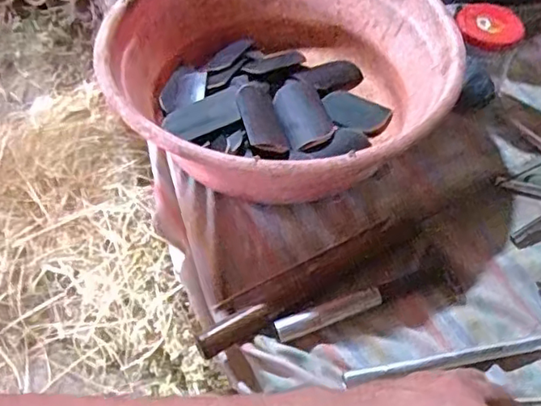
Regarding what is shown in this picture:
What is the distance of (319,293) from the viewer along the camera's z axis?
19.03 inches

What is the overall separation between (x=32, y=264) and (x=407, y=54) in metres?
0.686

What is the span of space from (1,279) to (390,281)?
730 mm

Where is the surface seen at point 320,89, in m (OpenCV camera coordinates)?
(0.053, -0.118, 0.626)

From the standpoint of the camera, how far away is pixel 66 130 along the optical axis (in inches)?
38.84

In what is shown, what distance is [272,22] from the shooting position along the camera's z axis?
0.664 m

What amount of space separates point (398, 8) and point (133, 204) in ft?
1.753

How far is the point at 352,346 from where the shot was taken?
1.523 ft

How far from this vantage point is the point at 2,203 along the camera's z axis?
96.7cm

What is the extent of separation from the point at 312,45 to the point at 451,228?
27.3cm

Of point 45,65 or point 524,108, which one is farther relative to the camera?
point 45,65

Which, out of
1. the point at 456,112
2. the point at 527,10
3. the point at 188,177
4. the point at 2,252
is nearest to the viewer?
the point at 188,177

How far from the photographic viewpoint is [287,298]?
47.9cm

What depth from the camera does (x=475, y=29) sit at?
0.582m

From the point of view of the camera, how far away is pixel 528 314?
0.482 metres

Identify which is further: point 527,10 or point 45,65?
point 45,65

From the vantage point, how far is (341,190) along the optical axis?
1.797 ft

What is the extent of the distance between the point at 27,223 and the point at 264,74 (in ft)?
1.766

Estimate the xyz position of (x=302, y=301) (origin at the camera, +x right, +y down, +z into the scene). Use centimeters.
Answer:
(2.6, 8.0, 47.9)

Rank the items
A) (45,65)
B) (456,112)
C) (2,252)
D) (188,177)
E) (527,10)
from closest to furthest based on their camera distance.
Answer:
1. (188,177)
2. (456,112)
3. (527,10)
4. (2,252)
5. (45,65)

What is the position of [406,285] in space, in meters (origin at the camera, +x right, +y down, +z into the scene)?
(0.113, 0.069, 0.491)

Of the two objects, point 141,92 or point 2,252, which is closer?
point 141,92

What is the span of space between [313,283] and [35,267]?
0.640 meters
